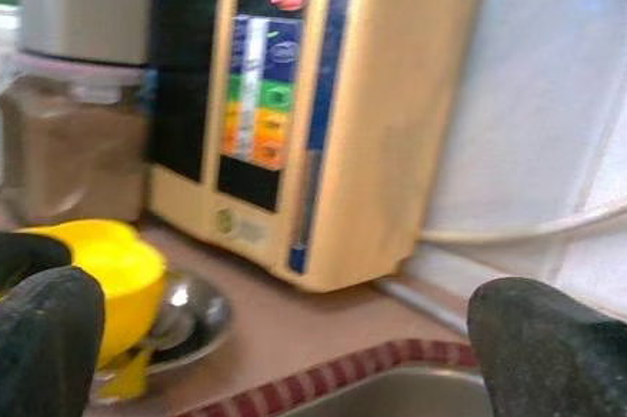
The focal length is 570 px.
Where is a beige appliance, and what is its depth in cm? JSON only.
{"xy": [340, 113], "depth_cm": 36.2}
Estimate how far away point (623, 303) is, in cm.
39.7
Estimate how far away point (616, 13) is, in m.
0.38
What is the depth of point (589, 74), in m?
0.40
